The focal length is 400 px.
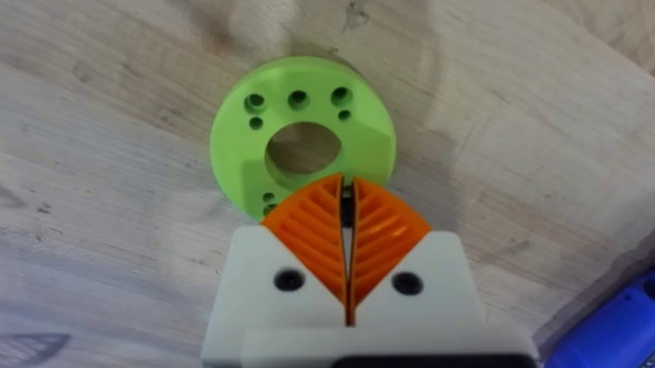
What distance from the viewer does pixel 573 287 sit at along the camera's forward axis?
28.3cm

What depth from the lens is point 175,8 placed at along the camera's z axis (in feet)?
0.576

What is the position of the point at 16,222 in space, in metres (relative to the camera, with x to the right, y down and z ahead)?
(-0.169, 0.021, 0.224)

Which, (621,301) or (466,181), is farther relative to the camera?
(621,301)

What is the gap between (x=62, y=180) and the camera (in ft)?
0.699

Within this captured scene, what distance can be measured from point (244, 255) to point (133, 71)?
0.344 ft

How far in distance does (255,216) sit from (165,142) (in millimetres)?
60

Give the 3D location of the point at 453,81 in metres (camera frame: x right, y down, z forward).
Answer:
(0.063, -0.052, 0.201)

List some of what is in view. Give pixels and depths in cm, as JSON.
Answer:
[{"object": "disc", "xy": [300, 135], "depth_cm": 20.9}]

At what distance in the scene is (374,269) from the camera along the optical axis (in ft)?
0.499

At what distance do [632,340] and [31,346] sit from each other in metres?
0.391

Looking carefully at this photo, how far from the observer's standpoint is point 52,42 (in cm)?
17.9

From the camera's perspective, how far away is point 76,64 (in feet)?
0.606

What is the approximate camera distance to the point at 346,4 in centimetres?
17.9

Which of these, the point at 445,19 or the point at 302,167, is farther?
the point at 302,167

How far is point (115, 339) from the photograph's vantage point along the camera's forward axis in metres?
0.274

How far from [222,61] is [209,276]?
134 millimetres

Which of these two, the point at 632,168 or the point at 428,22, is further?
the point at 632,168
